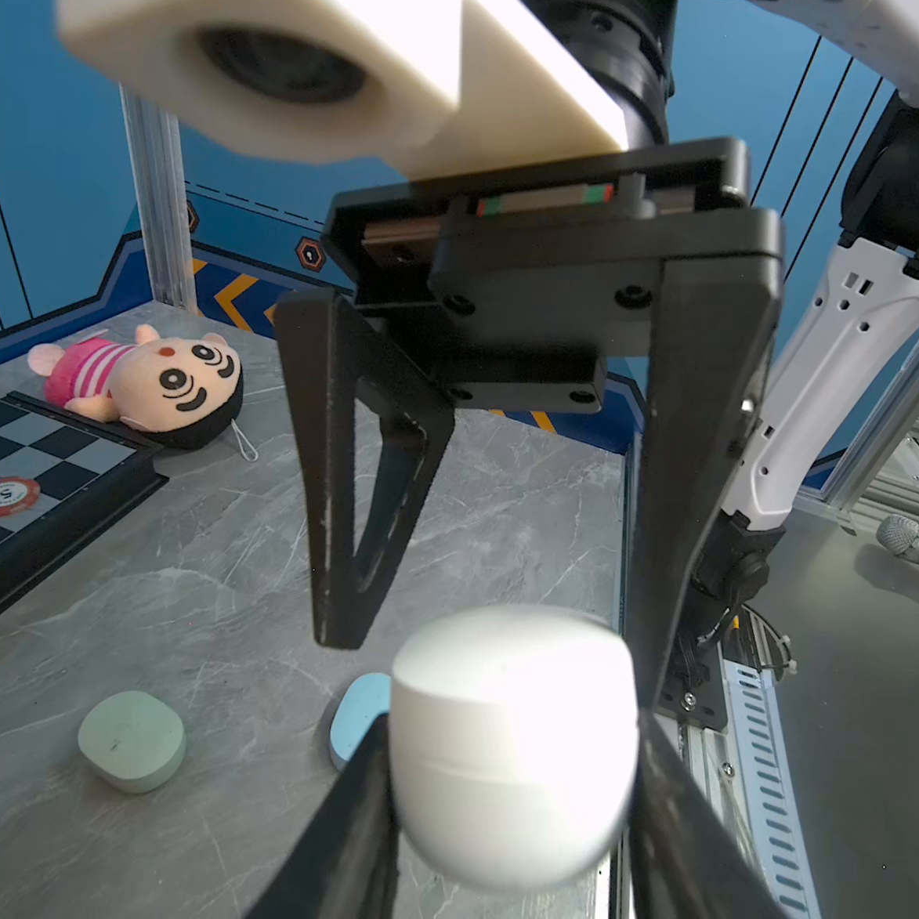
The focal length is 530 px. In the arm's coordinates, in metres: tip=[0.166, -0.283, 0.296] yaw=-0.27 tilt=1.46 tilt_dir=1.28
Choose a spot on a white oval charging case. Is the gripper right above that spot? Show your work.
White oval charging case: at (514, 744)
Going straight down, the gripper lands at: (508, 743)
Offset right in the image ≈ -0.004 m
Offset up in the image ≈ -0.012 m
Image right, in the arm's axes = (cos(yaw), sin(yaw)) = (cos(-0.27), sin(-0.27)) = (0.964, -0.267)
Image up, in the arm's axes = (-sin(yaw), cos(yaw)) = (0.267, 0.964)
Move = offset right * image right + offset up * image up = -0.004 * (0.964, -0.267) + (-0.012) * (0.267, 0.964) = (-0.007, -0.011) m
New position = tip + move = (0.166, -0.283) + (-0.007, -0.011) = (0.159, -0.294) m
Length of the move = sqrt((-0.007)^2 + (-0.011)^2) = 0.013 m
Lined up (within 0.02 m)? 0.013 < 0.02, so yes
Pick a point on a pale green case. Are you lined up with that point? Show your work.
Pale green case: at (130, 740)
Going straight down, the gripper lands at: (508, 743)
Offset right in the image ≈ -0.171 m
Offset up in the image ≈ 0.122 m
Image right, in the arm's axes = (cos(yaw), sin(yaw)) = (cos(-0.27), sin(-0.27)) = (0.964, -0.267)
Image up, in the arm's axes = (-sin(yaw), cos(yaw)) = (0.267, 0.964)
Move = offset right * image right + offset up * image up = -0.171 * (0.964, -0.267) + 0.122 * (0.267, 0.964) = (-0.132, 0.163) m
New position = tip + move = (0.166, -0.283) + (-0.132, 0.163) = (0.034, -0.120) m
Length of the move = sqrt((-0.132)^2 + 0.163^2) = 0.210 m
Lined up (within 0.02 m)? 0.210 >= 0.02, so no
